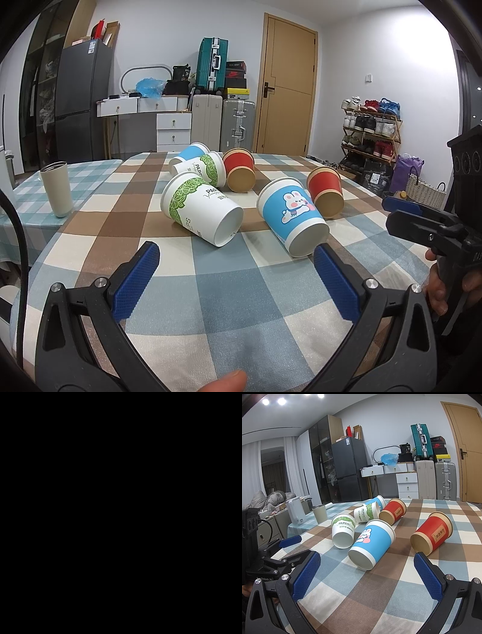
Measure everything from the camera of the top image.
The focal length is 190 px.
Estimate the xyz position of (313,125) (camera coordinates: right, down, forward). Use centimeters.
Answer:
(127.6, -112.1, 281.3)

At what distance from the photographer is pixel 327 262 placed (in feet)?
0.303

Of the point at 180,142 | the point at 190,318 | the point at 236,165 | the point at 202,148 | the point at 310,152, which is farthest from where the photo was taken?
the point at 310,152

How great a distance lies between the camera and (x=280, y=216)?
206mm

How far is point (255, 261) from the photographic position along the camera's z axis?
0.195 m

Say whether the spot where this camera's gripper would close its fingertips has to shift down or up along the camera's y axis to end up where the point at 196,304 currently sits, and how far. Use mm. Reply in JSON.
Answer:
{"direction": "down", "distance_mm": 63}

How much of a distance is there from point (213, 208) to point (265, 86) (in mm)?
2637

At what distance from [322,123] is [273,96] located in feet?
3.016

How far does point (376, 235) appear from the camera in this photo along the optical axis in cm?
24.0

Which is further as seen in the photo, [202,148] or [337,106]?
[337,106]

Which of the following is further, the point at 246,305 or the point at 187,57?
the point at 187,57

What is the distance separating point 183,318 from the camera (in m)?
0.122

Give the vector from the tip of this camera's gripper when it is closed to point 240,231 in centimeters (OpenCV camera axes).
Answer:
(0.4, 1.8, 11.5)

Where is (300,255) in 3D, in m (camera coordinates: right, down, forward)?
(0.074, 0.074, 0.199)

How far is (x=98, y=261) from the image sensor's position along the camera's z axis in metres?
0.154

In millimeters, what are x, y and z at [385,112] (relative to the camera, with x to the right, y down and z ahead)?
(1425, -763, 1243)

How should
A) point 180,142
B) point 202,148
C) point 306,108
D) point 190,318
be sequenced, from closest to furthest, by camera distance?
point 190,318, point 202,148, point 180,142, point 306,108

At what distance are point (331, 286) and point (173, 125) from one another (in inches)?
73.39

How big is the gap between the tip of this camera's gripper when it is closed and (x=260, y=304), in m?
0.070

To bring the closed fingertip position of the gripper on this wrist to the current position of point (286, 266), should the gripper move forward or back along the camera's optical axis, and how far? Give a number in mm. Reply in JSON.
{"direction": "forward", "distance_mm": 58}

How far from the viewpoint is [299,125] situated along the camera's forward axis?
2724 millimetres

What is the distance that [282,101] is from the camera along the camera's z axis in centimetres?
249.3

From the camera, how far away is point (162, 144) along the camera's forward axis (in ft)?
5.648

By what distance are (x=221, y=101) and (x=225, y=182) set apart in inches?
64.45

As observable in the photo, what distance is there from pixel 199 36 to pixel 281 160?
2256mm

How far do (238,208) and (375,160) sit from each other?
186.2cm

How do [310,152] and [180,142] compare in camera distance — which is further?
[310,152]
